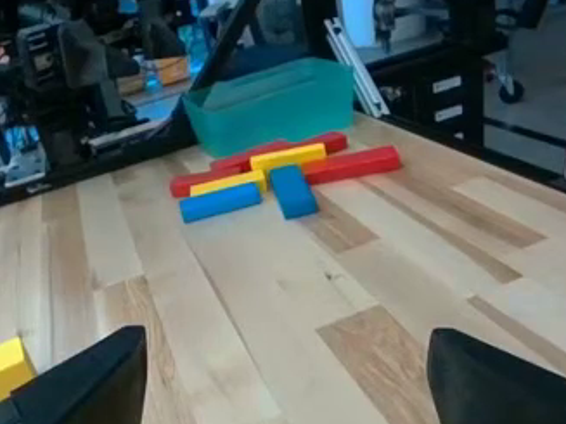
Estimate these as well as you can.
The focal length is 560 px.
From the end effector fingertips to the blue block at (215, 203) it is 0.352 m.
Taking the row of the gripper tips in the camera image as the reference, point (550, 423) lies below it.
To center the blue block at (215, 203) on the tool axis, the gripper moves 0.029 m to the left and 0.064 m down.
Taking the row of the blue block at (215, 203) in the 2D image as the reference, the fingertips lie below it.
